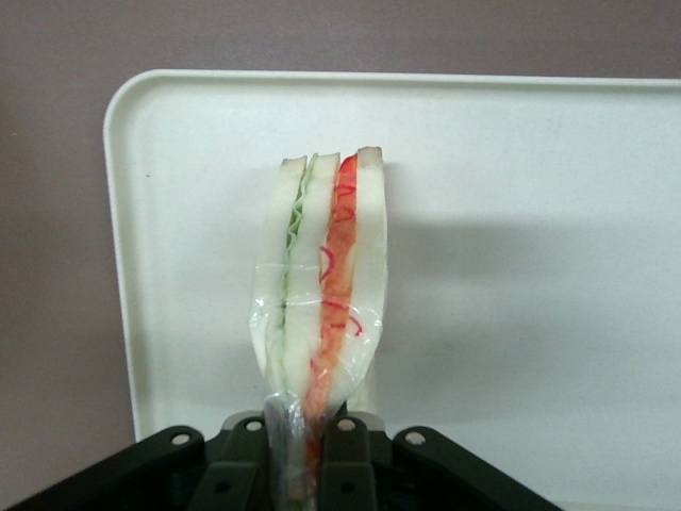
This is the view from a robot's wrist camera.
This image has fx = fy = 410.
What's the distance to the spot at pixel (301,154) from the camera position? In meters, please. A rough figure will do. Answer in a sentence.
The depth of the spot at pixel (301,154) is 0.22 meters.
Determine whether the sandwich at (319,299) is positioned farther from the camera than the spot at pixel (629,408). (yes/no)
No
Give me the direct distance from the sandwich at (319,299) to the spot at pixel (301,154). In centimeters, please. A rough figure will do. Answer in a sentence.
The vector from the sandwich at (319,299) to the spot at pixel (301,154) has a length of 10 centimeters.
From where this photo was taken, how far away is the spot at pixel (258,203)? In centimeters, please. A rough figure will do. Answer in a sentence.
Measured from the camera, the spot at pixel (258,203) is 23 centimeters away.
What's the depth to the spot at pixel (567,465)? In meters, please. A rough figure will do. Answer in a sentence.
The range from the camera to the spot at pixel (567,465) is 0.25 meters.
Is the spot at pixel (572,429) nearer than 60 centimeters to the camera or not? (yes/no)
Yes
